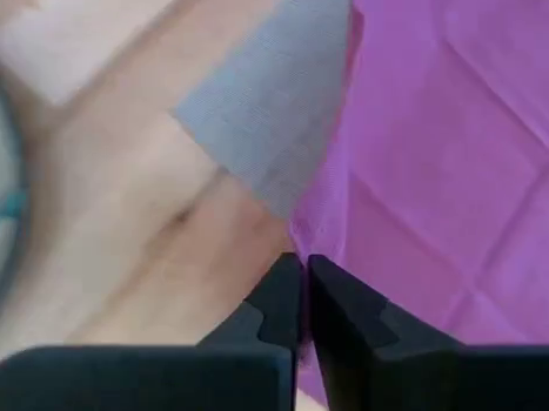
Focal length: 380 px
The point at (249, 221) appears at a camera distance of 21.6 centimetres.
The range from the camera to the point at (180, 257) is 20.5 centimetres.
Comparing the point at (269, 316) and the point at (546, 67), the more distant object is the point at (546, 67).
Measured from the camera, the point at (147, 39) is 20.3 centimetres away.
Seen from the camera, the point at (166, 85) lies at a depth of 20.5 centimetres.
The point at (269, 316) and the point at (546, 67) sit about 30.7 centimetres from each other.
